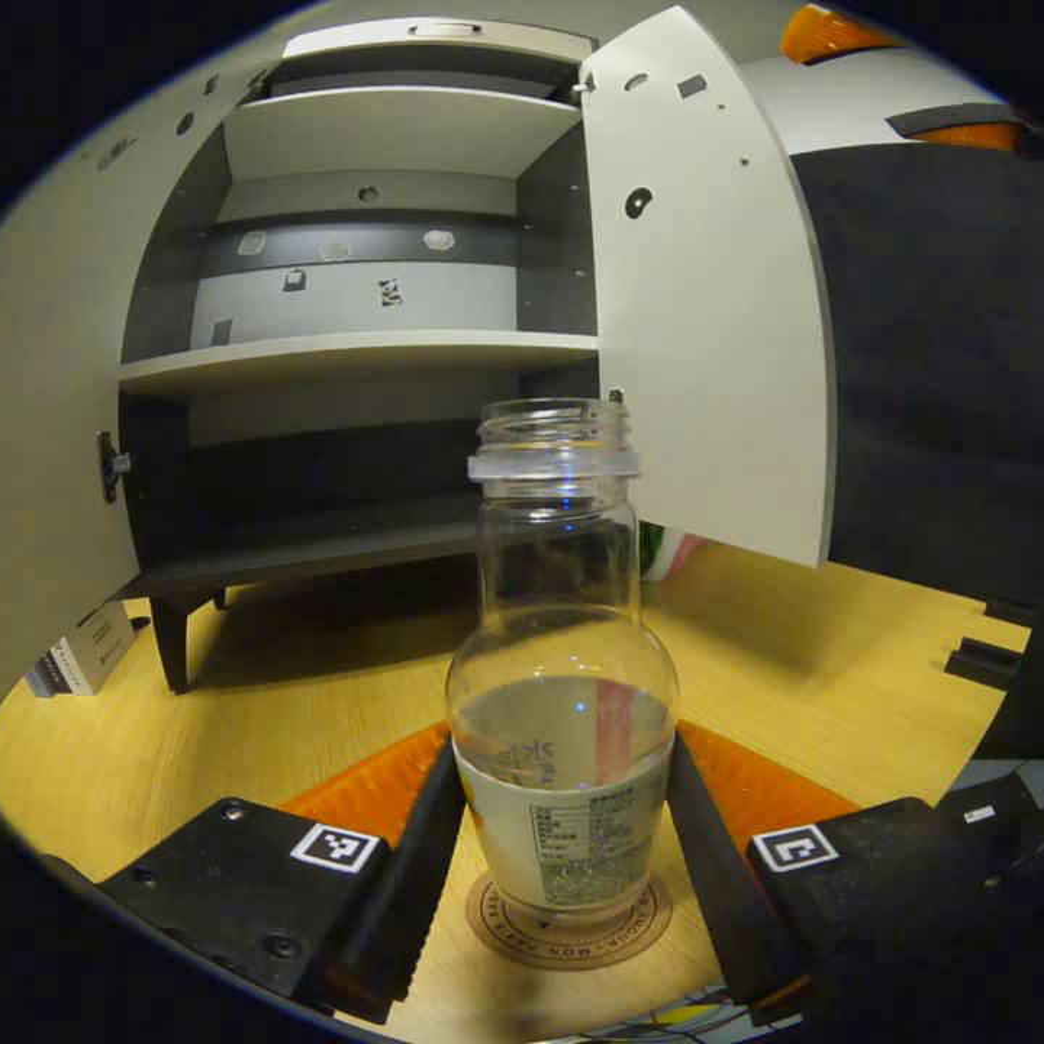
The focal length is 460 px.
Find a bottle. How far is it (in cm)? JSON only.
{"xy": [558, 679], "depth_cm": 9.8}
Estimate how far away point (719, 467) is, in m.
0.301
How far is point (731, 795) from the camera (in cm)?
9.1
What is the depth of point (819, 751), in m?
0.237
